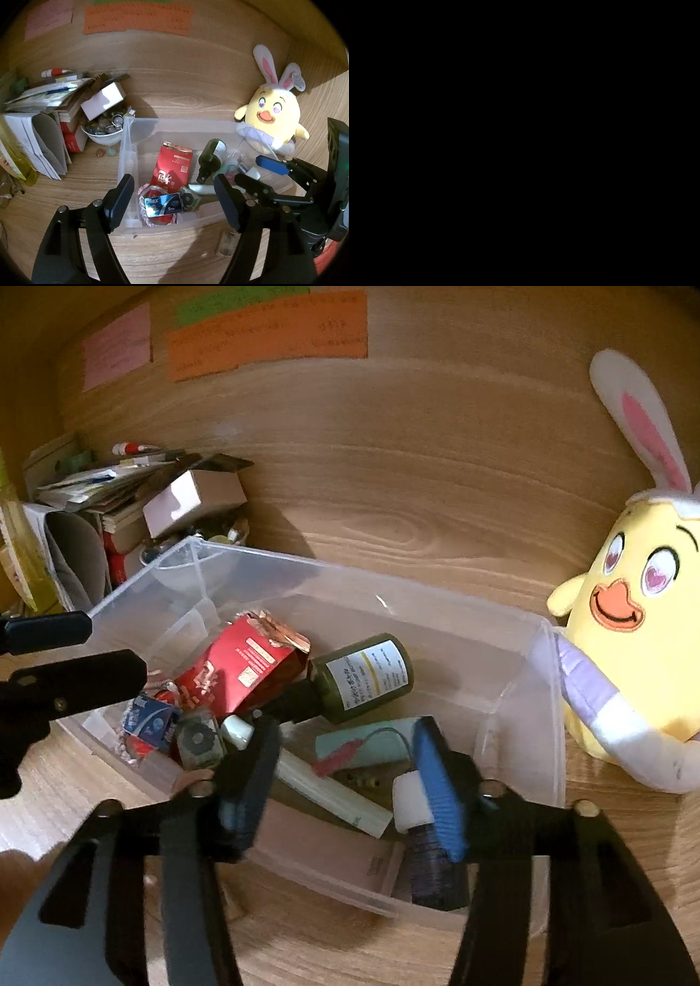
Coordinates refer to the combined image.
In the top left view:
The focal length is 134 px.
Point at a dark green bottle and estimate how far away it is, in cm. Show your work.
Location: (210, 155)
Edges: (199, 157), (221, 165)
Apparent size = √((221 - 199)² + (165 - 157)²) = 23 px
Real size ≈ 4.1 cm
Depth = focal length · real size / apparent size = 134 · 4.1 / 23 = 23.9 cm
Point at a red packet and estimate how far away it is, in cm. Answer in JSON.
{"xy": [172, 166], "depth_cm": 21.2}
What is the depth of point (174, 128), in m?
0.23
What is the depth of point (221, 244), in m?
0.15
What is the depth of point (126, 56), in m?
0.21
